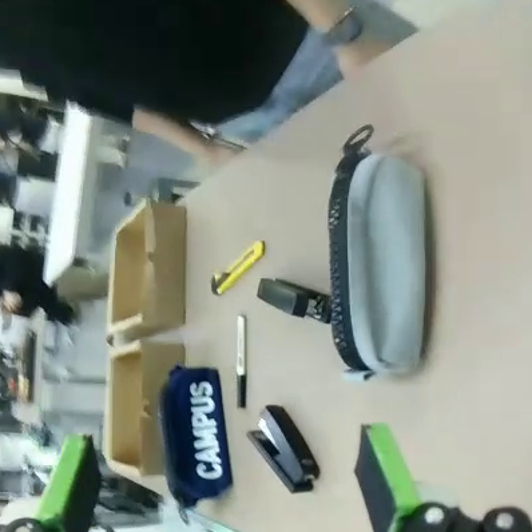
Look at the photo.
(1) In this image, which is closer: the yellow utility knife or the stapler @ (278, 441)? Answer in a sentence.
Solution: In this photo, of the yellow utility knife and the stapler @ (278, 441), the one closer to the camera is the stapler.
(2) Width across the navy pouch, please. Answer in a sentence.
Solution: The span of the navy pouch from edge to edge is 9.7 centimetres.
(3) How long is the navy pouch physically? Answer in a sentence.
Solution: In real life, the navy pouch is about 20.4 centimetres long.
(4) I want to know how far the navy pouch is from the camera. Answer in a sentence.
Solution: The scene depth at the navy pouch is 69.9 centimetres.
